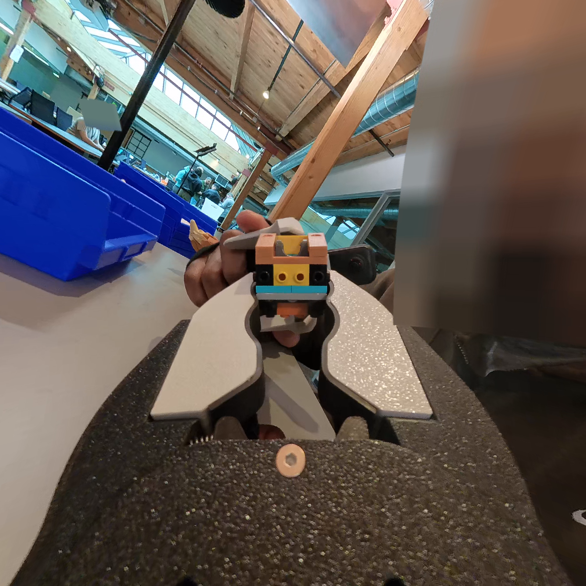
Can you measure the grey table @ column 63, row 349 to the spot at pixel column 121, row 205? ~12.3 in.
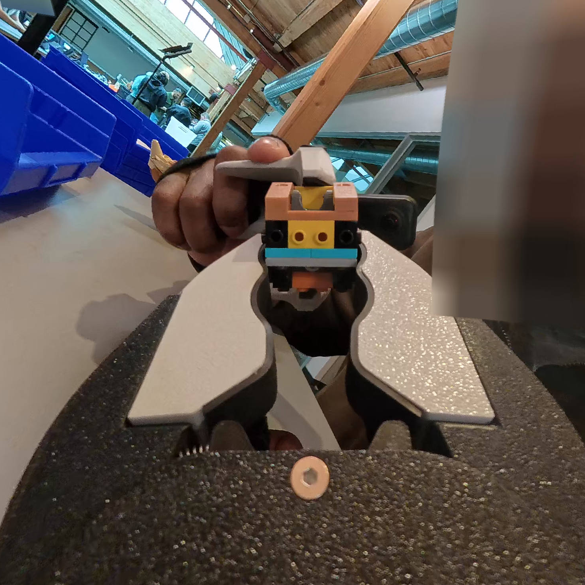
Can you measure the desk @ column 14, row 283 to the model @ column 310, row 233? ~8.0 in.
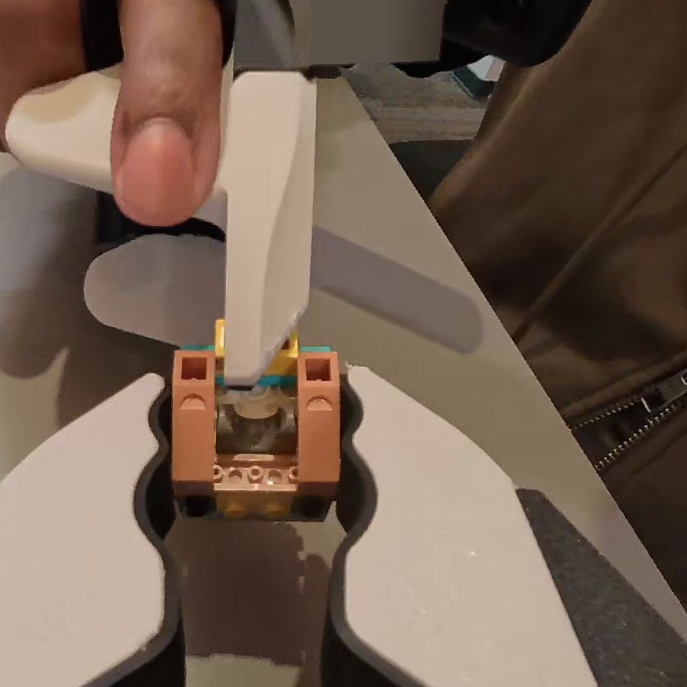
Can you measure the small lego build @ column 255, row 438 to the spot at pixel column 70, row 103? ~3.0 in.
